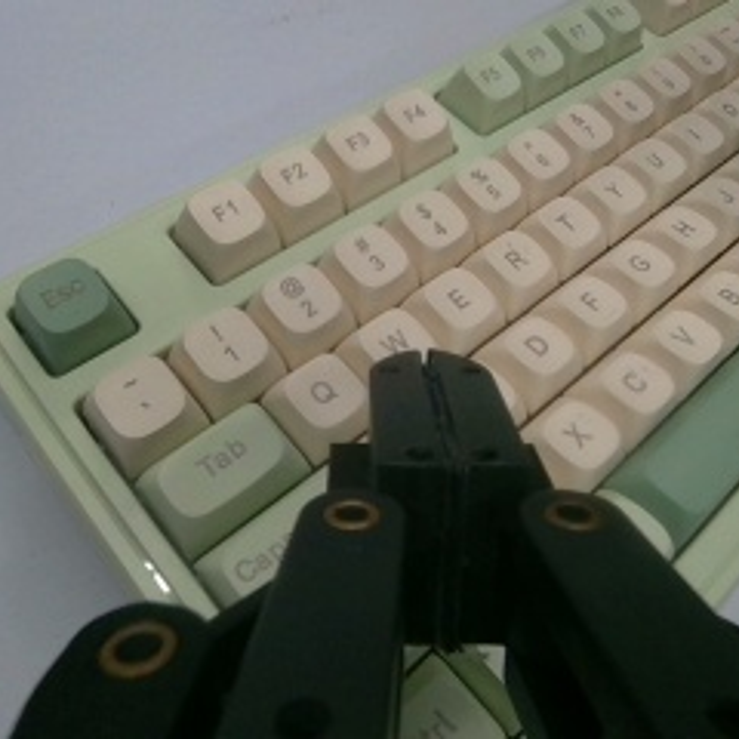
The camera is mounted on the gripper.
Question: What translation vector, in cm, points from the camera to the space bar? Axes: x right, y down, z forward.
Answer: (6.3, 2.0, 12.9)

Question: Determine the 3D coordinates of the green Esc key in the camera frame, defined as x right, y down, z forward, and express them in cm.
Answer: (-5.5, -1.1, 12.8)

